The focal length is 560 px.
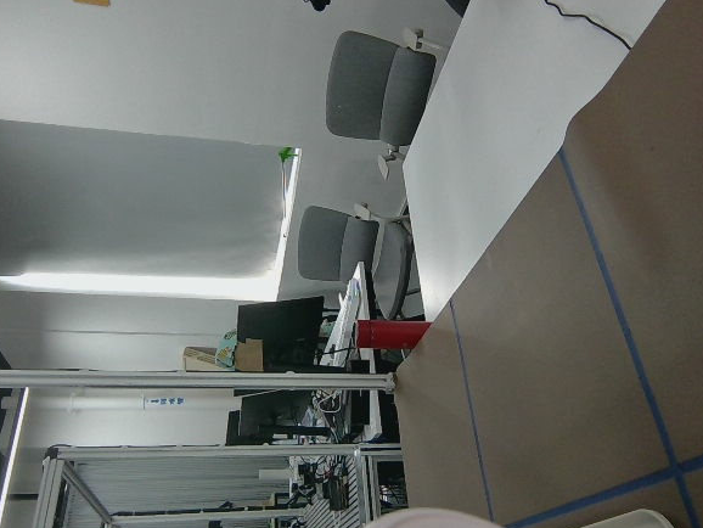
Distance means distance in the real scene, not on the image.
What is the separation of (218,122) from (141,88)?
0.418 m

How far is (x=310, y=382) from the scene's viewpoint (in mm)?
1294

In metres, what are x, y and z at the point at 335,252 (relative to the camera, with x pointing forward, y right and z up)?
(3.156, -0.092, 0.065)

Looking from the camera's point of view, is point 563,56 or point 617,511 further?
point 563,56

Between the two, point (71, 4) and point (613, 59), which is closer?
point (613, 59)

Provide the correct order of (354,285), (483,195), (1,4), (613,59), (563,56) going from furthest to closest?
1. (1,4)
2. (354,285)
3. (483,195)
4. (563,56)
5. (613,59)

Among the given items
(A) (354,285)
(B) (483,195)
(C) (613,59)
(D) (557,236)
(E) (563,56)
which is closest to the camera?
(D) (557,236)

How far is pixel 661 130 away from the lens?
54.6 centimetres

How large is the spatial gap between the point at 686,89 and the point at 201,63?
103.94 inches

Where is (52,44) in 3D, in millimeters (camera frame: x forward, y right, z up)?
(2646, -1389, 1022)

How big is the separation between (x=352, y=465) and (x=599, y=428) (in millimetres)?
1395

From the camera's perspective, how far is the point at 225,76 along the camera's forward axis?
112.80 inches

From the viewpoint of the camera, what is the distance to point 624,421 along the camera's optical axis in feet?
1.887

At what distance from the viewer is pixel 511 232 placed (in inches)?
32.70

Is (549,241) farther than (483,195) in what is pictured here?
No

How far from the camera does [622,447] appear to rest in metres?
0.577

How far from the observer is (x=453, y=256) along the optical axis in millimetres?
1314

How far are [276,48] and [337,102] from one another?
57.4 centimetres

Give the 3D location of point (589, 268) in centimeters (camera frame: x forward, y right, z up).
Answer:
(64.4, 27.5, -0.5)

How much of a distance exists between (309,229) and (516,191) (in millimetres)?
2110

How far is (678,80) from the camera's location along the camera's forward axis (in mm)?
526

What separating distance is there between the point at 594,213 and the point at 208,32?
245.8cm

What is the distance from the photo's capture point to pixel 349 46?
229.9cm
